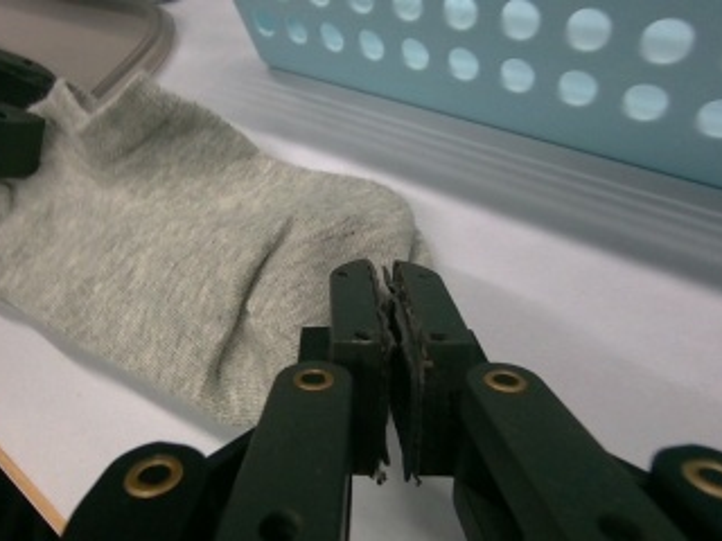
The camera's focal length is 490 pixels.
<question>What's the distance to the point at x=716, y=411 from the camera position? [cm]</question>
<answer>9.7 cm</answer>
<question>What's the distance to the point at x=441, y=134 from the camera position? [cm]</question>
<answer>15.0 cm</answer>
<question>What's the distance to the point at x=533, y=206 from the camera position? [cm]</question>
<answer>13.0 cm</answer>
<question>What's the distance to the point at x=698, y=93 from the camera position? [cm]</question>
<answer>10.3 cm</answer>
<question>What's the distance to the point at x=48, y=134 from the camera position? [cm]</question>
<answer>15.6 cm</answer>
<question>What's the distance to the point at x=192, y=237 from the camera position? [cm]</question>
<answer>12.6 cm</answer>
